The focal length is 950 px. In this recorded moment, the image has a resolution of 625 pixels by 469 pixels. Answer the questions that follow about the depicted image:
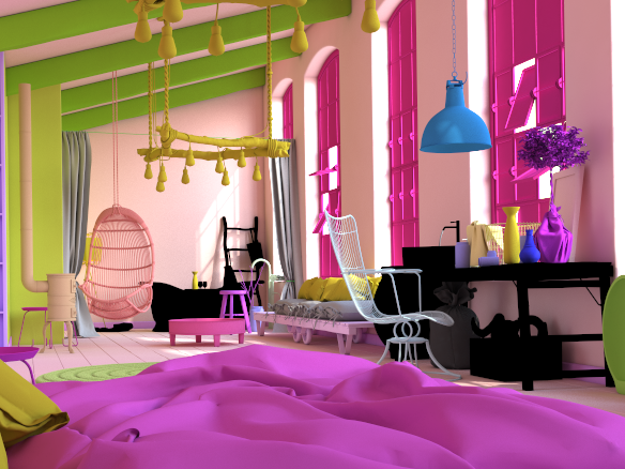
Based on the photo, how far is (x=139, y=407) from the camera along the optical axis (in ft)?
8.16

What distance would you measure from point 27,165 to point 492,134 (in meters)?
4.68

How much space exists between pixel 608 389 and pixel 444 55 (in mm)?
3824

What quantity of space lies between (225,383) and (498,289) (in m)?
5.50

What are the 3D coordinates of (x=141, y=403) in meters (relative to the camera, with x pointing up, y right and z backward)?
(-0.45, -0.46, -2.51)

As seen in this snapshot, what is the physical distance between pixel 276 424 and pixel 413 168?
26.6 feet

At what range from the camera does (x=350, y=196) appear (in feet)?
37.3

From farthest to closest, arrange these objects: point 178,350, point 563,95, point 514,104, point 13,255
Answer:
point 13,255 > point 178,350 > point 514,104 > point 563,95

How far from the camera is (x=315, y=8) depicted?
11.2 m

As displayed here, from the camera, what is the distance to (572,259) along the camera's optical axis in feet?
21.9

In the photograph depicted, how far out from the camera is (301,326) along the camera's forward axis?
10.5 metres

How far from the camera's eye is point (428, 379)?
2472 mm

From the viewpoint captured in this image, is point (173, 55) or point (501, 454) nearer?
point (501, 454)

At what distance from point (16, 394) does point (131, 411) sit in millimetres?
299

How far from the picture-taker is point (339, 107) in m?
12.4

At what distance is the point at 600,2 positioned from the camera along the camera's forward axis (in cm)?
662

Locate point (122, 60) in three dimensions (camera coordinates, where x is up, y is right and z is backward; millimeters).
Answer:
(1936, -2114, -10507)

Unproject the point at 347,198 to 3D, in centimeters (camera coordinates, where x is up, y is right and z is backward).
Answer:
(43, 41, -1148)

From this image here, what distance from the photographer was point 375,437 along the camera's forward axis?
1996 millimetres

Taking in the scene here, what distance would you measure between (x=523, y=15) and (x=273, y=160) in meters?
5.95

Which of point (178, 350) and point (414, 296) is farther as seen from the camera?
point (178, 350)

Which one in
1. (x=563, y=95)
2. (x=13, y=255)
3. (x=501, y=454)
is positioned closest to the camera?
(x=501, y=454)

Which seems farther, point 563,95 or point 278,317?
point 278,317
